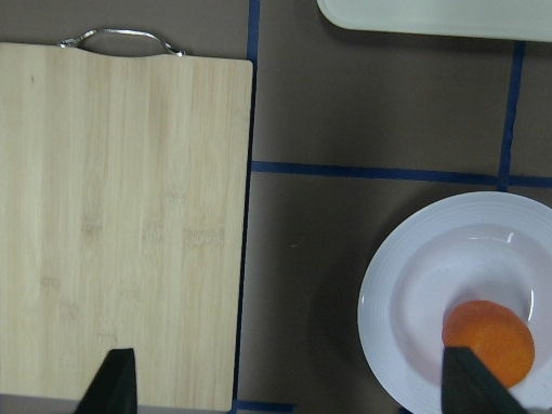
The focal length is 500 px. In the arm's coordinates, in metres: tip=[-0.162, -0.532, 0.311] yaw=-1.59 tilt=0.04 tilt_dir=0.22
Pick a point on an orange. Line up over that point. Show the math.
Orange: pixel (482, 325)
Spot straight below the gripper: (264, 215)
Gap right in the picture ≈ 0.182 m
Gap up in the picture ≈ -0.090 m
Picture right, in the arm's axes = (cos(yaw), sin(yaw)) = (cos(-1.59), sin(-1.59)) = (-0.019, -1.000)
Picture up, in the arm's axes = (-sin(yaw), cos(yaw)) = (1.000, -0.019)
Move = gap right × picture right + gap up × picture up = 0.182 × (-0.019, -1.000) + (-0.090) × (1.000, -0.019) = (-0.093, -0.180) m
Goal = tip + move = (-0.162, -0.532) + (-0.093, -0.180) = (-0.255, -0.712) m
Length of the move = √((-0.093)² + (-0.180)²) = 0.203 m
Lined up before the move (within 0.02 m)? 0.203 ≥ 0.02, so no
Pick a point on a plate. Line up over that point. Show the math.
Plate: pixel (498, 246)
Spot straight below the gripper: (264, 215)
Gap right in the picture ≈ 0.217 m
Gap up in the picture ≈ -0.032 m
Picture right, in the arm's axes = (cos(yaw), sin(yaw)) = (cos(-1.59), sin(-1.59)) = (-0.019, -1.000)
Picture up, in the arm's axes = (-sin(yaw), cos(yaw)) = (1.000, -0.019)
Move = gap right × picture right + gap up × picture up = 0.217 × (-0.019, -1.000) + (-0.032) × (1.000, -0.019) = (-0.036, -0.216) m
Goal = tip + move = (-0.162, -0.532) + (-0.036, -0.216) = (-0.198, -0.748) m
Length of the move = √((-0.036)² + (-0.216)²) = 0.219 m
Lined up before the move (within 0.02 m)? 0.219 ≥ 0.02, so no
